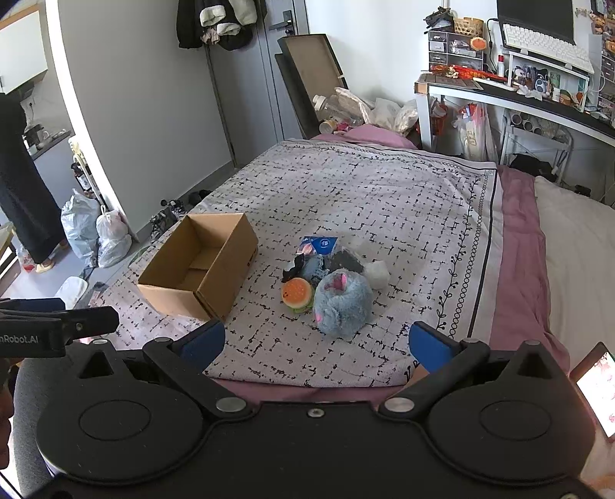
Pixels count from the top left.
How far does the point at (495, 69) sit from the point at (505, 52)? I need it in m. Digits only. 0.115
Can you tell how far the point at (115, 204) is from the camera? I need it in m. Digits only. 1.329
What's the z-distance of the point at (74, 300) from the camera? I need it in m. Digits only. 1.168
how much further is the point at (505, 52) than the point at (424, 281) from the cam
I need it in m. Digits only. 0.199
